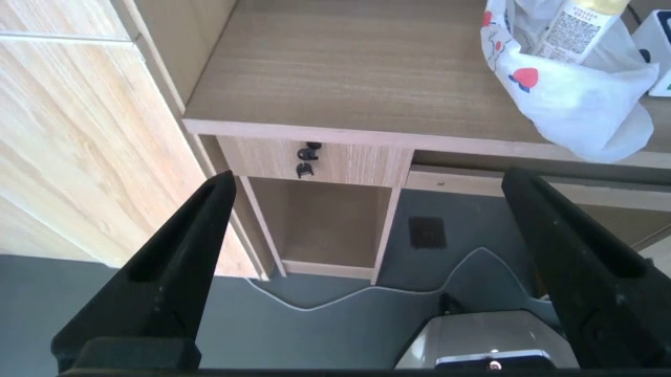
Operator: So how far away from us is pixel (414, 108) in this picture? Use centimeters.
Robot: Somewhere near 48.0 cm.
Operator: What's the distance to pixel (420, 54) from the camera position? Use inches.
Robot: Its depth is about 21.5 in.
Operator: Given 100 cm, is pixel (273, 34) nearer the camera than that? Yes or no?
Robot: Yes.
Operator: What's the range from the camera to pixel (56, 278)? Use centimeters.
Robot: 110.0 cm, roughly.
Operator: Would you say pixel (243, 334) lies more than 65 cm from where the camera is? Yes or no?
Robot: Yes.
